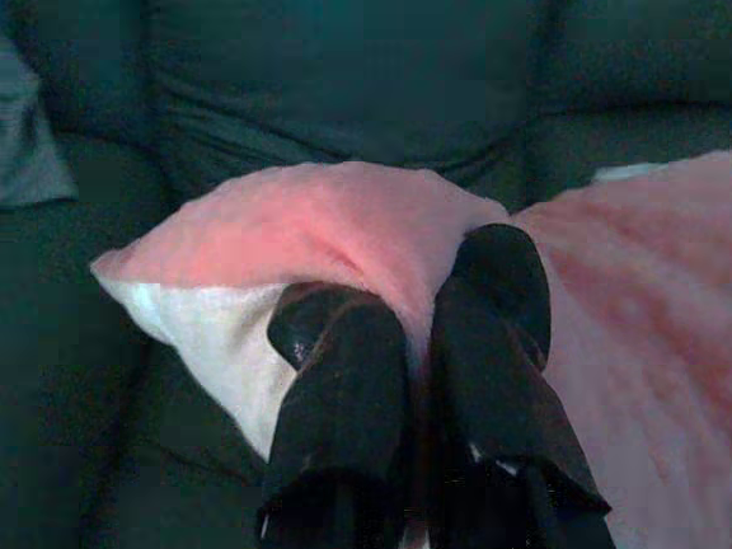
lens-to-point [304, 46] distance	56.2 cm.
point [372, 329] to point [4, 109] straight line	58.1 cm.
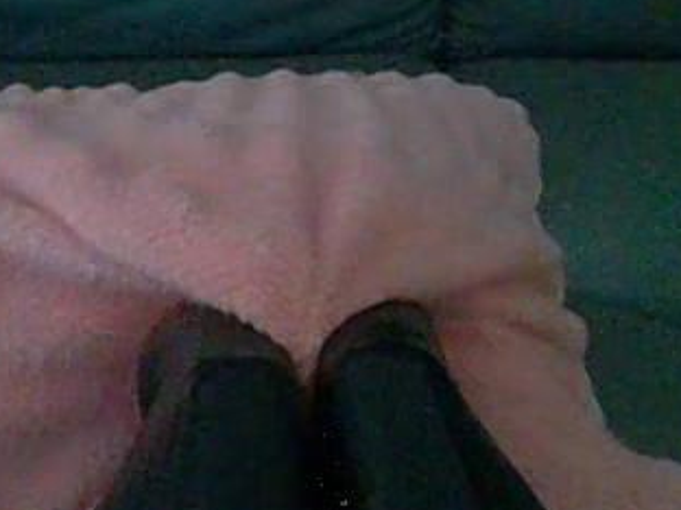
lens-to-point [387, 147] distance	12.1 cm.
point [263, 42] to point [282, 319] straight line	55.5 cm.
